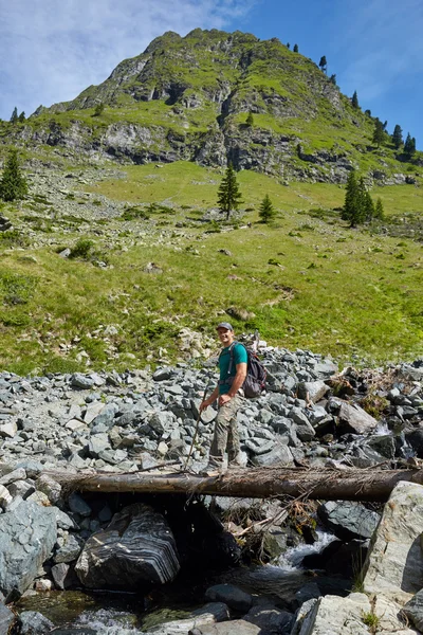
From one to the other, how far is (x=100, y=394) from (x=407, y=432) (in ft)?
34.1

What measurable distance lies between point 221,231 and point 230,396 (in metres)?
52.3

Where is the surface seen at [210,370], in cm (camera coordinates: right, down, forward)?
(-2, 229, 1670)

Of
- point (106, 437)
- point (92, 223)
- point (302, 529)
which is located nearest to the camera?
point (302, 529)

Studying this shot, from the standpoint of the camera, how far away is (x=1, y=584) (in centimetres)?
578

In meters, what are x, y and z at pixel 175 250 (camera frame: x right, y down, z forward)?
(-3.52, -6.47, 37.56)

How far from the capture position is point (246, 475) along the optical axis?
6785mm

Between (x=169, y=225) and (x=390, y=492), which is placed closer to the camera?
(x=390, y=492)

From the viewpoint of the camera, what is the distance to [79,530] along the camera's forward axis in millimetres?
7449

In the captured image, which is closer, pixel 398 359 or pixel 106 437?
pixel 106 437

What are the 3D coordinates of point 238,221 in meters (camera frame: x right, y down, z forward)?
(4.76, -16.90, 68.81)

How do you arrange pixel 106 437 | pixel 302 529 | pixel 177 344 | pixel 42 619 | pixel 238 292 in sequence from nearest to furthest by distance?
pixel 42 619
pixel 302 529
pixel 106 437
pixel 177 344
pixel 238 292

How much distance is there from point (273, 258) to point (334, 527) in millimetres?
34702

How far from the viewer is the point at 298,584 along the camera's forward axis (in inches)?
265

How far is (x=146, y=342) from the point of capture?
65.6 ft

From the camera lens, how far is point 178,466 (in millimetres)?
9547

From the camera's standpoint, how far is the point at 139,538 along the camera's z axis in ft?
22.4

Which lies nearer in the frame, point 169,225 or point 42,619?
point 42,619

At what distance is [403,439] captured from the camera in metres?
12.0

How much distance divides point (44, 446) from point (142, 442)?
101 inches

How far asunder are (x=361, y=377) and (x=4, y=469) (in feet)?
45.2

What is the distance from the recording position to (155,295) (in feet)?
82.0

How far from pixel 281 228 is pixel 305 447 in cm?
5586
